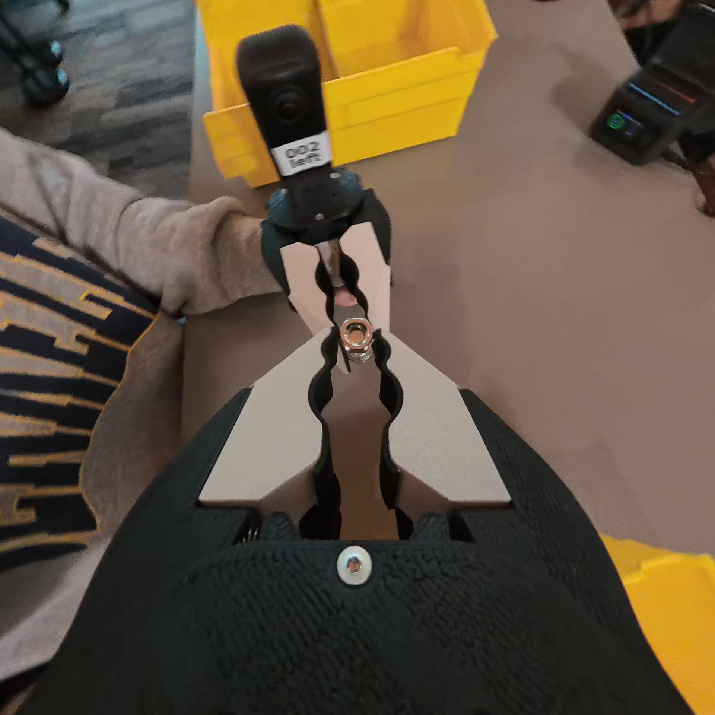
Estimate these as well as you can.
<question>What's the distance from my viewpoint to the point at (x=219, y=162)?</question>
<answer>Depth: 33.6cm.</answer>
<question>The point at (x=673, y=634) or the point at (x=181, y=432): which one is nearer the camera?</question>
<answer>The point at (x=673, y=634) is closer to the camera.</answer>
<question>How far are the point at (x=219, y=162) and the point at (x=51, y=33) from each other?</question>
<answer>I get 255.9cm.</answer>
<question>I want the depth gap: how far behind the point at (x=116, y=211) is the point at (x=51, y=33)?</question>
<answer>The point at (x=51, y=33) sits 135.6cm further back.</answer>
